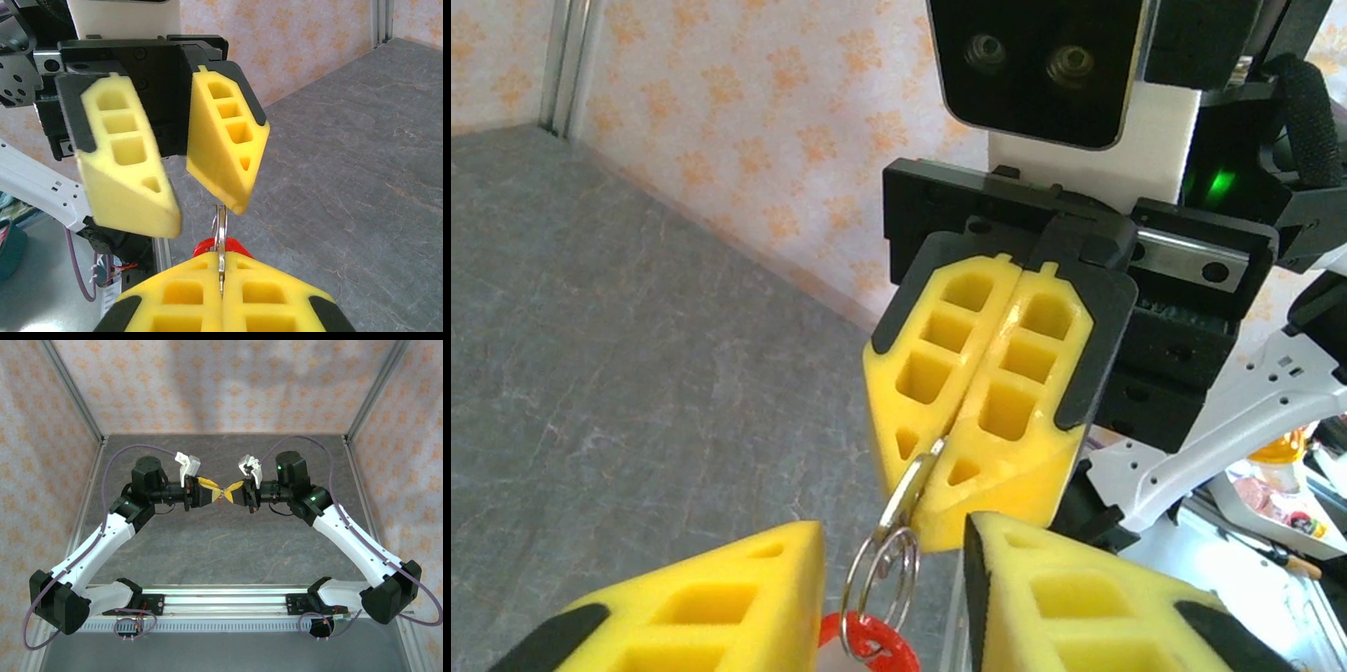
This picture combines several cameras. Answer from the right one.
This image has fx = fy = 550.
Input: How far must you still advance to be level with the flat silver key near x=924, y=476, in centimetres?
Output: Around 1.6 centimetres
